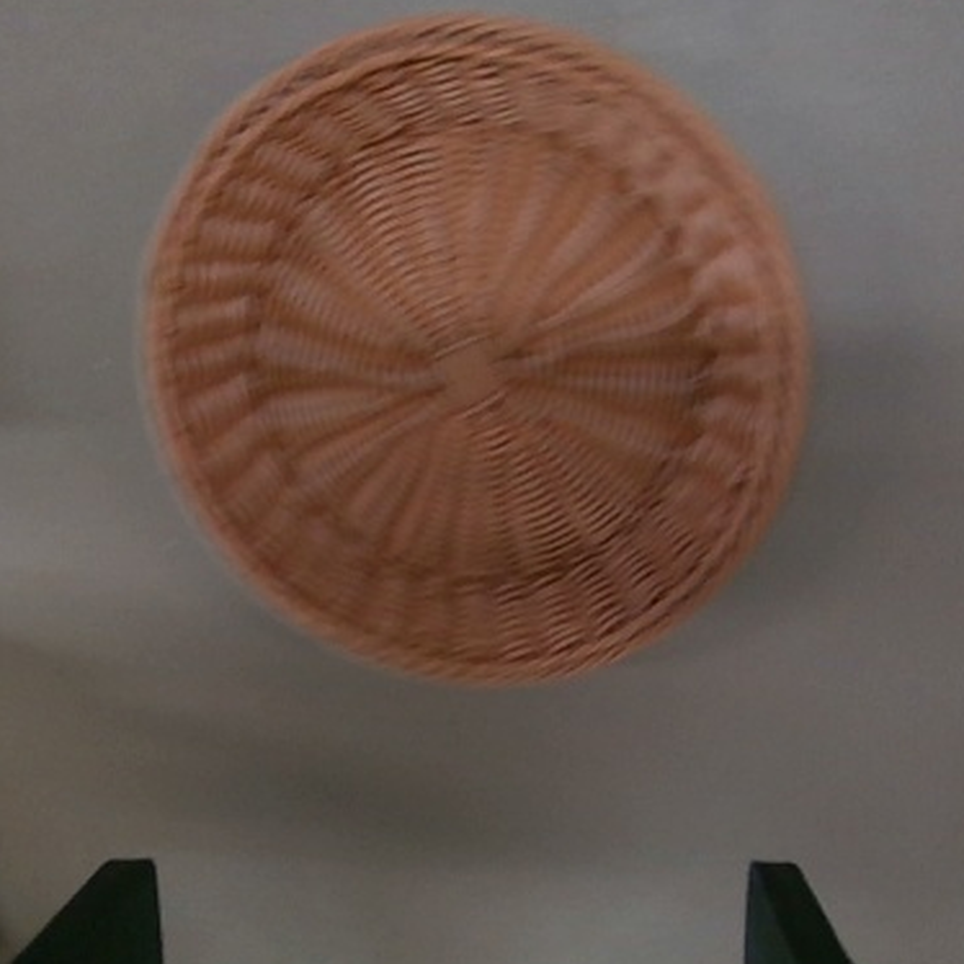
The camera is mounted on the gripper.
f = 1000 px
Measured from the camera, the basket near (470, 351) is 47.9 centimetres away.
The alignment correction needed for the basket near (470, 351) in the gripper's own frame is 1.7 centimetres to the left and 9.6 centimetres up.
